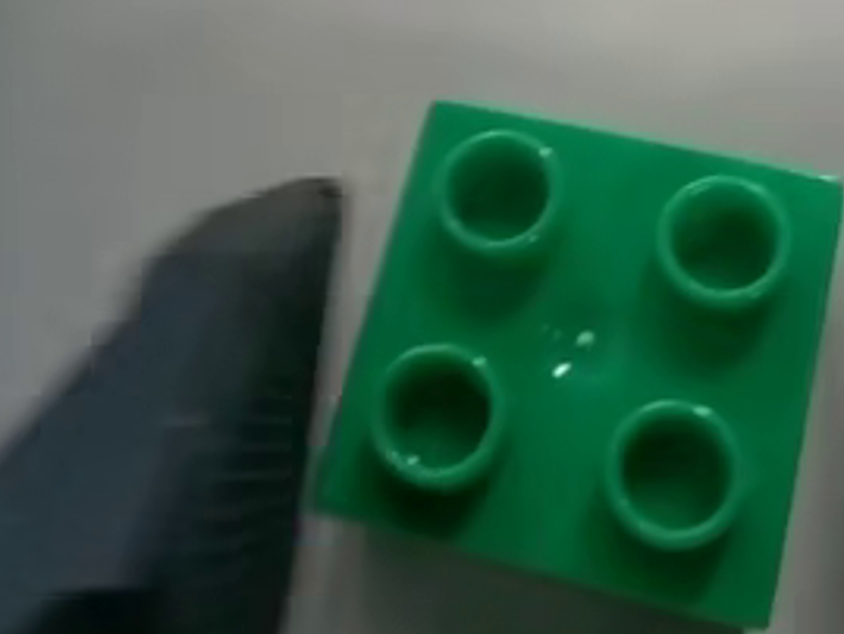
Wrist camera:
Query: In the real world, how wide is the green block at pixel (588, 362)?
Result: approx. 1.3 inches
